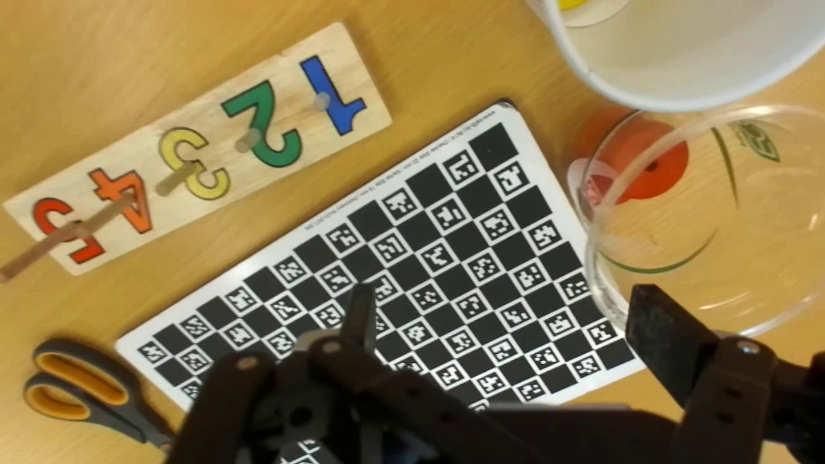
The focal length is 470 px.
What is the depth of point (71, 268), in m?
0.280
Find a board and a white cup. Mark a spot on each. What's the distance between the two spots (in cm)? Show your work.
Board: at (319, 68), depth ≈ 22.6 cm
White cup: at (680, 55), depth ≈ 17.5 cm
Gap across the image ≈ 14.4 cm
Depth gap = 22.6 − 17.5 = 5.1 cm
Straight-line distance = √(gap across the image² + depth gap²) = √(14.4² + 5.1²) = 15.3 cm
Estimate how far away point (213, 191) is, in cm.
25.5
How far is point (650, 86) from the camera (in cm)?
15.3
